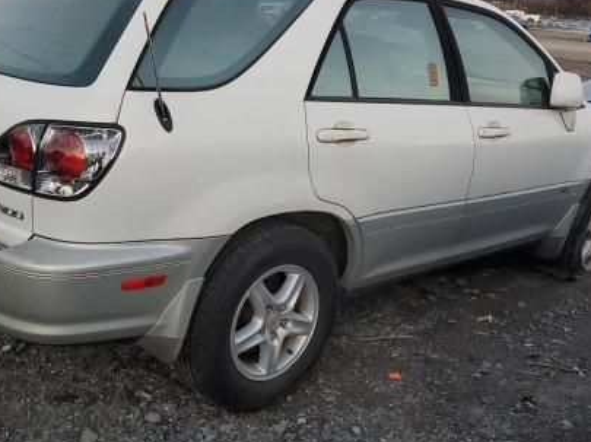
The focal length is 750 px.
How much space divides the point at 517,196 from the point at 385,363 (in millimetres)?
1208

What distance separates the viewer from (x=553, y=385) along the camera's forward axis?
362cm

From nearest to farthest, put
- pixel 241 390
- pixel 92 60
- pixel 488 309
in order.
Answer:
pixel 92 60 < pixel 241 390 < pixel 488 309

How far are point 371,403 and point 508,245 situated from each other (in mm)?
1486

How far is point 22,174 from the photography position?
2396mm

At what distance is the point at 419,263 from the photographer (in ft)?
12.0

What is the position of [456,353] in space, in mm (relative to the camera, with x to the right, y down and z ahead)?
(783, 648, 3803)

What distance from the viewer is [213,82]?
2.63m

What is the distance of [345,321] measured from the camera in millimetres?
3990

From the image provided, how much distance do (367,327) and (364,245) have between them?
81cm

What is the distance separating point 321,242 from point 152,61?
1.04 metres

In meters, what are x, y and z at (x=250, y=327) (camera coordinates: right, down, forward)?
(-0.18, 0.41, 2.95)

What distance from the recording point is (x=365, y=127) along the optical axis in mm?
3094

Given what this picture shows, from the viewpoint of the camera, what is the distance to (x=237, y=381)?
291 centimetres

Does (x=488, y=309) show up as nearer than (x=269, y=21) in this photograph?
No

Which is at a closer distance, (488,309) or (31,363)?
(31,363)

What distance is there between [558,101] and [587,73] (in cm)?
1989

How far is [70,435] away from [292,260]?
1.05 meters

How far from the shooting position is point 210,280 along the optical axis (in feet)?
8.94

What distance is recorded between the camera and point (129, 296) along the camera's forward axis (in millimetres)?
2493

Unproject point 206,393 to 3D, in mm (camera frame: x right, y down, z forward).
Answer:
(-343, 657, 2898)

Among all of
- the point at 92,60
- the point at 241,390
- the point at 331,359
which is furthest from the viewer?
the point at 331,359

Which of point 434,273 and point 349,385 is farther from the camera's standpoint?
point 434,273
